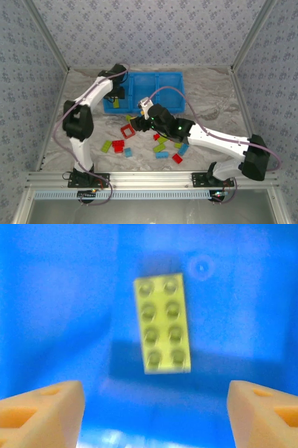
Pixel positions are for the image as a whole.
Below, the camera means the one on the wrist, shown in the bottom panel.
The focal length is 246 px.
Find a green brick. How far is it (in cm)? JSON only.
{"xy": [161, 323], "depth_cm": 16.1}
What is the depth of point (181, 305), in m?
0.156
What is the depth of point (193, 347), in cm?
18.0
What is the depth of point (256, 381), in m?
0.176
